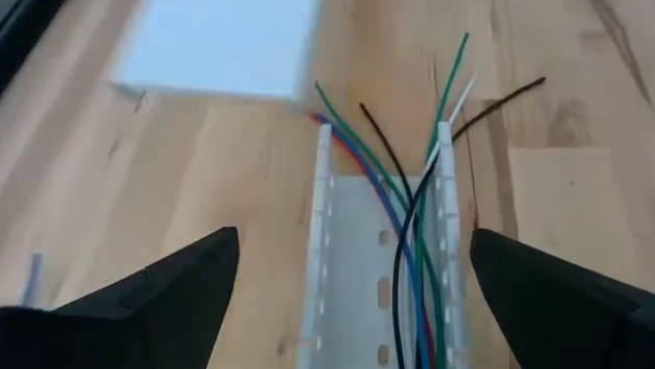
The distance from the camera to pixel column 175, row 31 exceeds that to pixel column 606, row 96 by 96 mm.
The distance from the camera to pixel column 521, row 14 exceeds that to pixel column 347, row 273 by 59 mm.
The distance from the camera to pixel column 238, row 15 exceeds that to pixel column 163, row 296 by 213 mm.
